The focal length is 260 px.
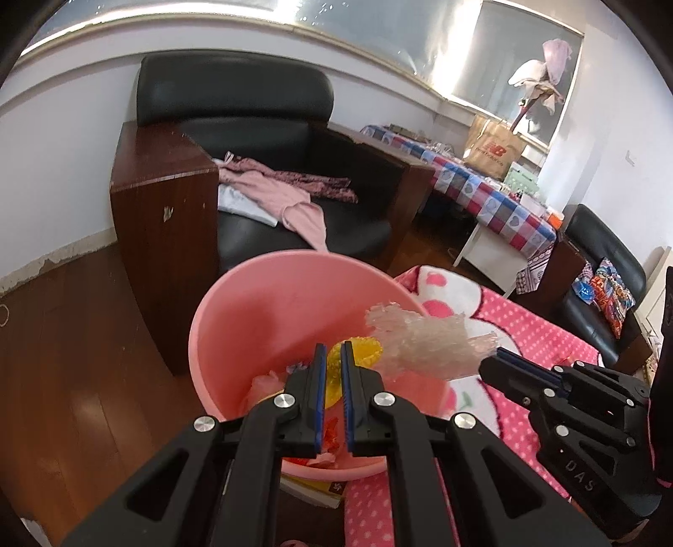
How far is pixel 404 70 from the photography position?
1178 mm

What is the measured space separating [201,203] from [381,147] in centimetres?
65.2

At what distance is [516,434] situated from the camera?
20.5 centimetres

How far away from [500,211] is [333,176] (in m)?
0.876

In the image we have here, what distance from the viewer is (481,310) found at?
0.337 metres

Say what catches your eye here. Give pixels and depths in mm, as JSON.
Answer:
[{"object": "brown paper bag", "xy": [492, 147], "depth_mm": 1267}]

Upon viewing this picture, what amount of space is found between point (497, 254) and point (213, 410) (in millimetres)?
1497

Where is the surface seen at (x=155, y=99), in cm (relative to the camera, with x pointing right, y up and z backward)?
(-55.3, 57.2, -49.3)

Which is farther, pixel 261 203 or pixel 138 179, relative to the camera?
pixel 261 203

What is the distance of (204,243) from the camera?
421mm

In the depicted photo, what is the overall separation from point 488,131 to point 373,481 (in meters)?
1.864

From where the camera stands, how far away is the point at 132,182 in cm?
26.5

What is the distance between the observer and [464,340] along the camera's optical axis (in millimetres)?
143

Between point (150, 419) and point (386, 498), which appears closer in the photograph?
point (386, 498)

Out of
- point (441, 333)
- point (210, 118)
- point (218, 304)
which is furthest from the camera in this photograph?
point (210, 118)

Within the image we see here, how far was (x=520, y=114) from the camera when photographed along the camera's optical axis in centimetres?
114.3

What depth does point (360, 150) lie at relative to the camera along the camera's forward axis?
792 millimetres

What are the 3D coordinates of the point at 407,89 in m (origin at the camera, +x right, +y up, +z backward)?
(0.506, 1.357, -1.366)
